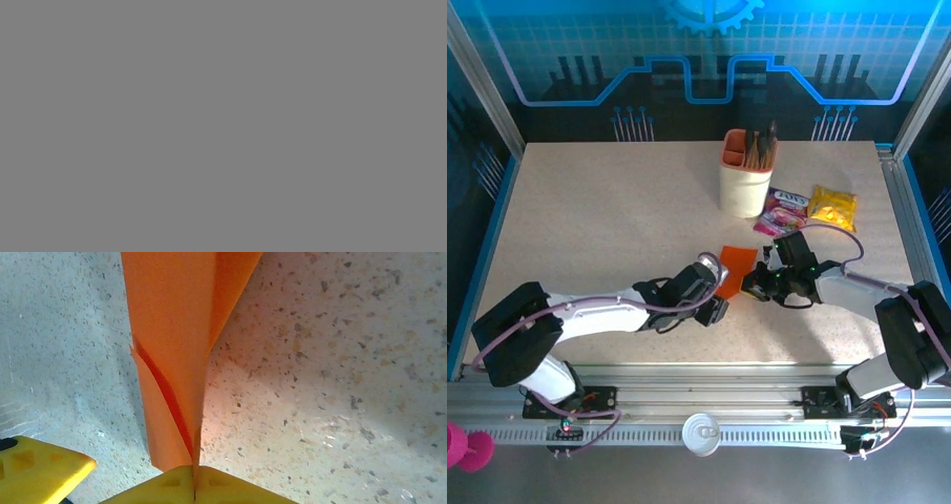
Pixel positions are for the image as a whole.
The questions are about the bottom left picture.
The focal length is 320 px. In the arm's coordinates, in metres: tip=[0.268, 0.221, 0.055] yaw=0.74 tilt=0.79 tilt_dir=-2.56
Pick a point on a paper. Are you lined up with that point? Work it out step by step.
Paper: pixel (174, 290)
Spot straight below the gripper: (278, 424)
Error right in the picture ≈ -0.050 m
Error up in the picture ≈ 0.049 m
Picture right, in the arm's axes = (cos(yaw), sin(yaw)) = (cos(0.74), sin(0.74)) = (0.738, 0.674)
Picture up, in the arm's axes = (-sin(yaw), cos(yaw)) = (-0.674, 0.738)
Move = error right × picture right + error up × picture up = -0.050 × (0.738, 0.674) + 0.049 × (-0.674, 0.738) = (-0.070, 0.002) m
Target = tip + move = (0.268, 0.221) + (-0.070, 0.002) = (0.198, 0.223) m
Length of the move = √((-0.070)² + 0.002²) = 0.070 m
Lined up (within 0.02 m)? 0.070 ≥ 0.02, so no
